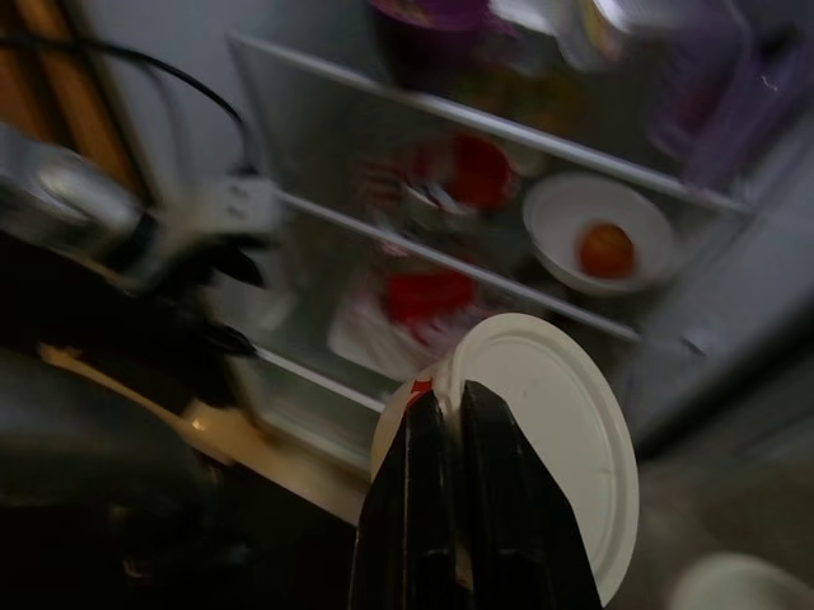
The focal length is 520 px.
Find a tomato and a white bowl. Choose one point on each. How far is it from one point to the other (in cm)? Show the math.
Tomato: at (606, 253), depth ~ 52.3 cm
White bowl: at (634, 215), depth ~ 55.2 cm
Offset across the image ~ 6.0 cm
Depth offset = 55.2 - 52.3 = 2.9 cm
Distance = sqrt(offset across the image**2 + depth offset**2) = sqrt(6.0**2 + 2.9**2) = 6.7 cm
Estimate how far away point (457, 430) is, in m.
0.095
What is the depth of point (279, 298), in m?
0.743
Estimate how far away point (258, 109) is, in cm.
50.6
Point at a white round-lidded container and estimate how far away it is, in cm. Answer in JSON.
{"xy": [561, 400], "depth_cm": 15.2}
